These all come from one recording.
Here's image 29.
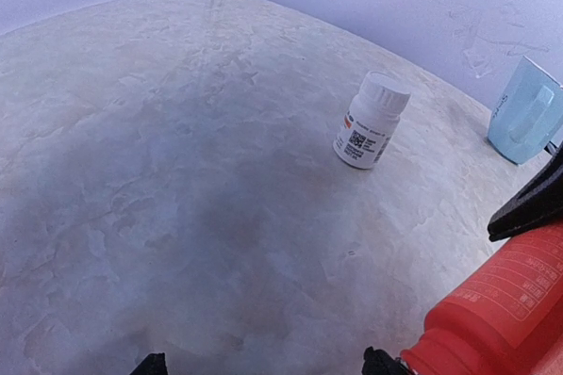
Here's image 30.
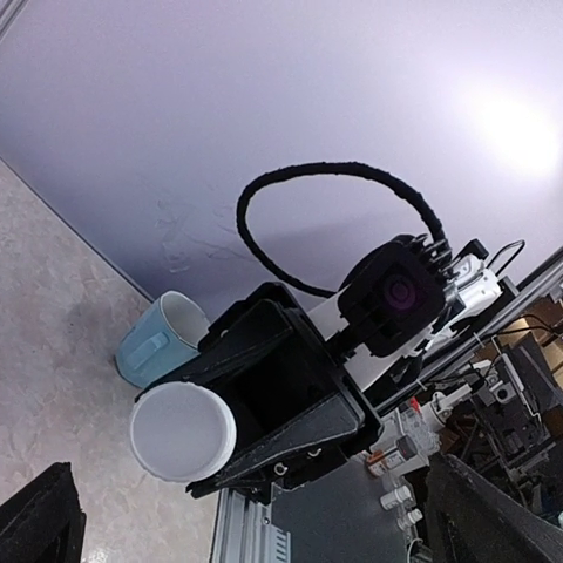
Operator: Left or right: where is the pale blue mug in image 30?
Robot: Left
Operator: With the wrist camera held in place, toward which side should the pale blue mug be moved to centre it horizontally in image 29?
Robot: Left
